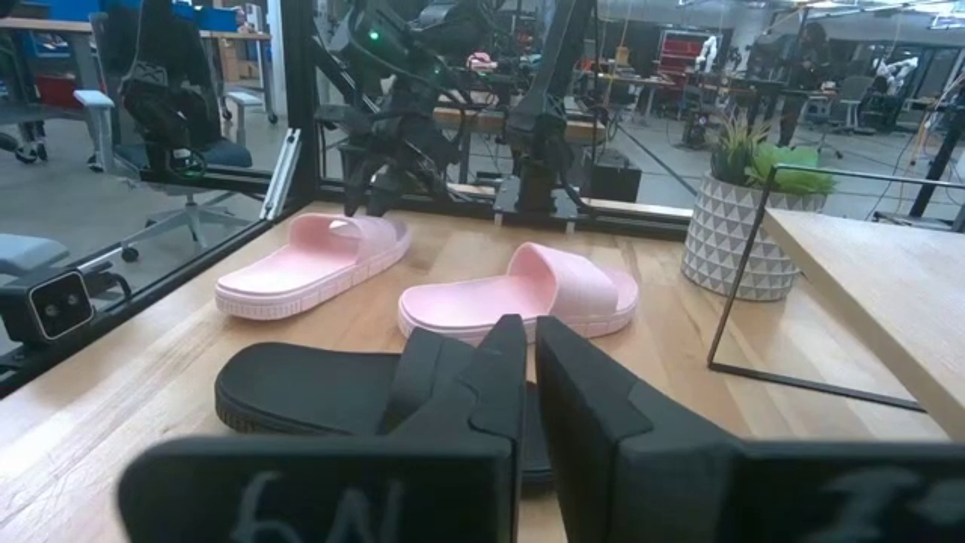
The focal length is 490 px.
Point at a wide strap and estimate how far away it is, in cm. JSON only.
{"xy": [588, 296], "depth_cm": 43.3}
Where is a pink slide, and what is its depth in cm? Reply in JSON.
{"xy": [554, 284], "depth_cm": 44.3}
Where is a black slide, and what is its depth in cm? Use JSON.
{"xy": [293, 389], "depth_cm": 31.2}
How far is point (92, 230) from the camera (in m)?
2.198
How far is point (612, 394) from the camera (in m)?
0.070
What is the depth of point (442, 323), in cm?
40.6
